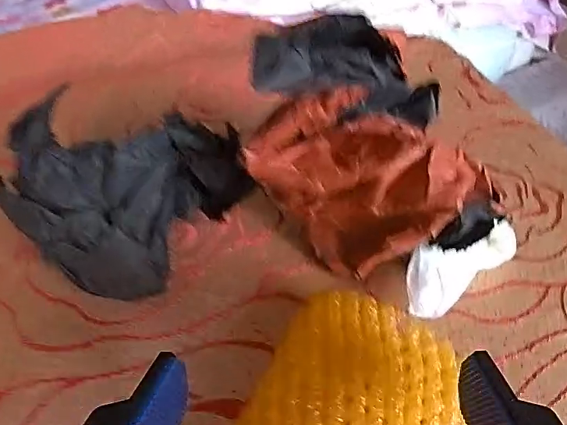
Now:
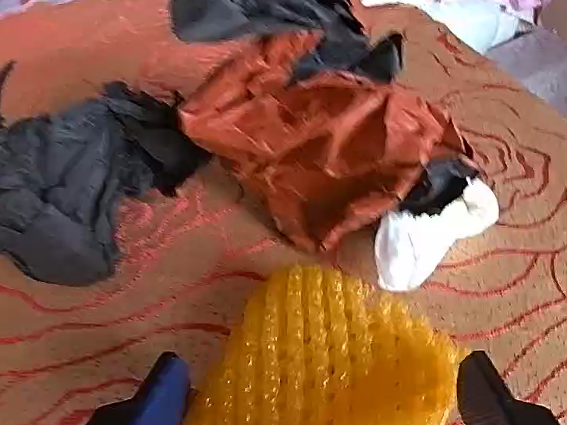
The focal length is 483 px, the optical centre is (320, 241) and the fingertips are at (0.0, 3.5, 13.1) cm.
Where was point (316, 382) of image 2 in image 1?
[353, 397]
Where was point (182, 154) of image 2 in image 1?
[228, 181]
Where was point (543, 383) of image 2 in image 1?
[550, 404]
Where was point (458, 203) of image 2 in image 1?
[483, 241]
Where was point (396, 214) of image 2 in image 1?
[426, 247]
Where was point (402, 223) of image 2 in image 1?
[431, 256]
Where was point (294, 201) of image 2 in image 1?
[332, 230]
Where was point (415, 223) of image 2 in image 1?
[443, 256]
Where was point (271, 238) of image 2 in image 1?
[308, 263]
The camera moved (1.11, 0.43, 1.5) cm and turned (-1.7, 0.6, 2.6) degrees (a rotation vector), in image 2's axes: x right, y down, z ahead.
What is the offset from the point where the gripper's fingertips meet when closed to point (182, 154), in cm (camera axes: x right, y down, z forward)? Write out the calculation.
In image 1: (228, 181)
Lens distortion: too large to triangulate
Estimated depth ≈ 15.5 cm
Right of the camera ≈ -4.6 cm
Down from the camera ≈ -2.9 cm
From the fingertips = (right, down, depth) - fingertips = (-4.6, -2.9, 15.5) - (0.0, 3.5, 13.1) = (-4.6, -6.4, 2.4) cm
Between the fingers? no
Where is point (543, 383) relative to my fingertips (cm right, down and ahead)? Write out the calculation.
In image 1: (550, 404)
Lens distortion: too large to triangulate
Estimated depth ≈ 14.1 cm
Right of the camera ≈ 7.3 cm
Down from the camera ≈ 4.6 cm
From the fingertips = (right, down, depth) - fingertips = (7.3, 4.6, 14.1) - (0.0, 3.5, 13.1) = (7.3, 1.1, 1.0) cm
Between the fingers? no
